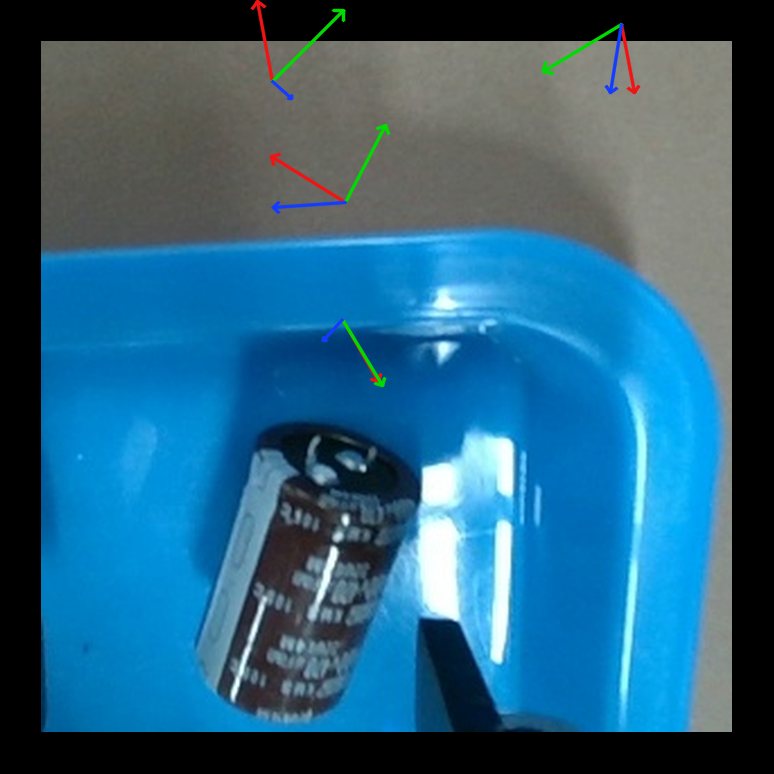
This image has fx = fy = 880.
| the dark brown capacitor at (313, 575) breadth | 2.8 cm. |
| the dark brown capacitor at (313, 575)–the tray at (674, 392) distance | 6.3 cm. |
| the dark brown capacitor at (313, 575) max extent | 5.3 cm. |
